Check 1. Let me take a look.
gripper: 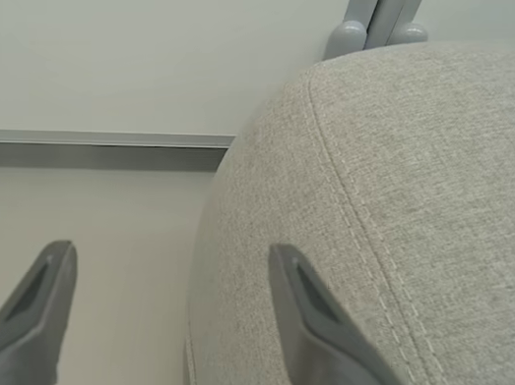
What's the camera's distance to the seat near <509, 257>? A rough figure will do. ~0.18 m
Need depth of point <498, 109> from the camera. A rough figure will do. ~0.23 m
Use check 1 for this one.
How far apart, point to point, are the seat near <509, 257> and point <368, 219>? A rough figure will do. ~0.05 m
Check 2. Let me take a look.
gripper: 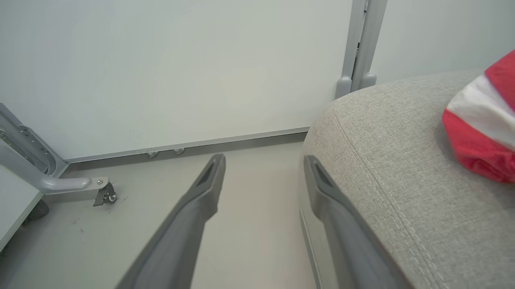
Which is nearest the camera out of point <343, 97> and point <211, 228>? Point <343, 97>
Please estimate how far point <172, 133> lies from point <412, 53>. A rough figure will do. ~0.71 m
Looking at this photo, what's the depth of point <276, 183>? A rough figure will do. ~0.58 m
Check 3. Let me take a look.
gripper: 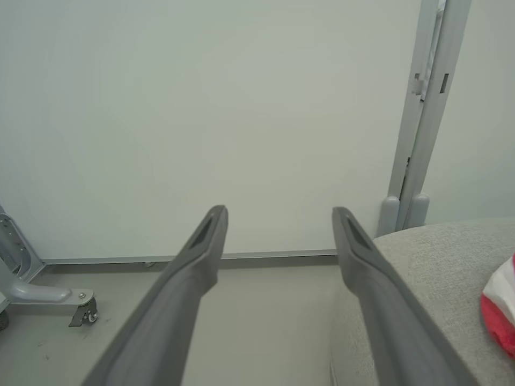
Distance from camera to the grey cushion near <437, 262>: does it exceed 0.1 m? Yes
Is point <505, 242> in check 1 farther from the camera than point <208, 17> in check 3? No
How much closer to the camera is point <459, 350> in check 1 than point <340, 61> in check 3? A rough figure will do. 0.30 m
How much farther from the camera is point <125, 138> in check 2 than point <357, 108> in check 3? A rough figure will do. 0.12 m
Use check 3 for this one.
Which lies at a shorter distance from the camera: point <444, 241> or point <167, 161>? Point <444, 241>
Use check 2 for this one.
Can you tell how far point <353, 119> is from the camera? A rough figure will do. ~0.25 m
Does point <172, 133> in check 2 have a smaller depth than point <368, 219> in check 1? No
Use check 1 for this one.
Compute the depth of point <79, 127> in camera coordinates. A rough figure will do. ~0.58 m
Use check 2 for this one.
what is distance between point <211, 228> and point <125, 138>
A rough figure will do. ~0.40 m
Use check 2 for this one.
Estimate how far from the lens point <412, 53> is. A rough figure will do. ~0.50 m
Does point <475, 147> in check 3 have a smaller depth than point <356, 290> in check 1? No
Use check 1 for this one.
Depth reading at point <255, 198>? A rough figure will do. ~0.25 m
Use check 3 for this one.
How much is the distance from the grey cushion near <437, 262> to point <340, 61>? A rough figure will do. ~0.36 m
